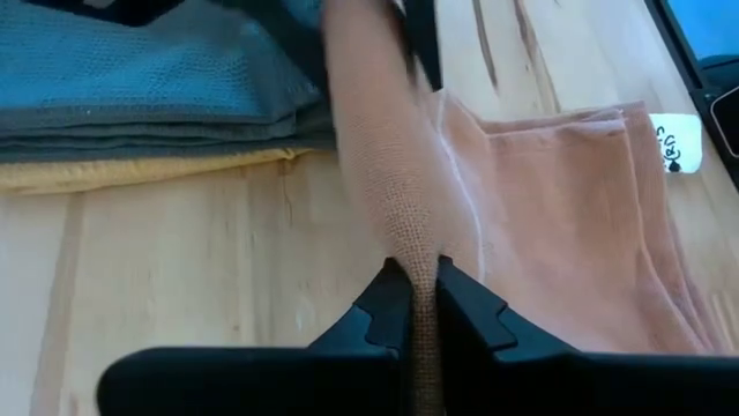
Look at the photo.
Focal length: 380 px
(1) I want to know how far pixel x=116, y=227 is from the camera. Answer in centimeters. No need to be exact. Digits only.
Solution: 21
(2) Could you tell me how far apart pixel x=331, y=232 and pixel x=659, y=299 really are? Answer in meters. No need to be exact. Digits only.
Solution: 0.19
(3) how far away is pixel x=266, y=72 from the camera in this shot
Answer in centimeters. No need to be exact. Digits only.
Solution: 20
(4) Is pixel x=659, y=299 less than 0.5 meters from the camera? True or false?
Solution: true
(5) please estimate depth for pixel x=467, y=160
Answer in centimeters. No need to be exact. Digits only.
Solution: 23
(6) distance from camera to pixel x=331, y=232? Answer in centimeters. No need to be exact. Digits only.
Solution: 22
